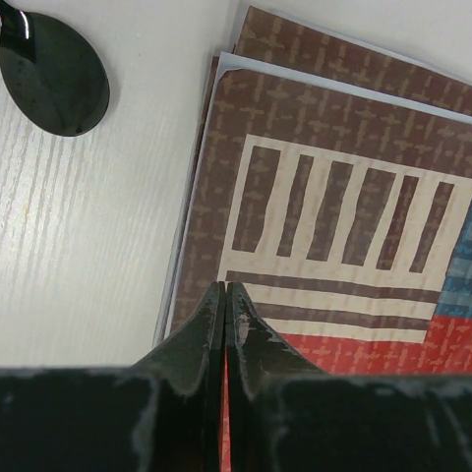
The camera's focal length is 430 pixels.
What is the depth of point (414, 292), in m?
0.255
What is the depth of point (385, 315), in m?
0.256
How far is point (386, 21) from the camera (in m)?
0.203
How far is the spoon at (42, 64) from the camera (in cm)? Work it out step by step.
Real size ≈ 3.8 cm
Edges: (3, 77), (91, 48)
Apparent size = √((91 - 3)² + (77 - 48)²) = 93 px
Distance from the camera = focal length · real size / apparent size = 430 · 3.8 / 93 = 17.6 cm
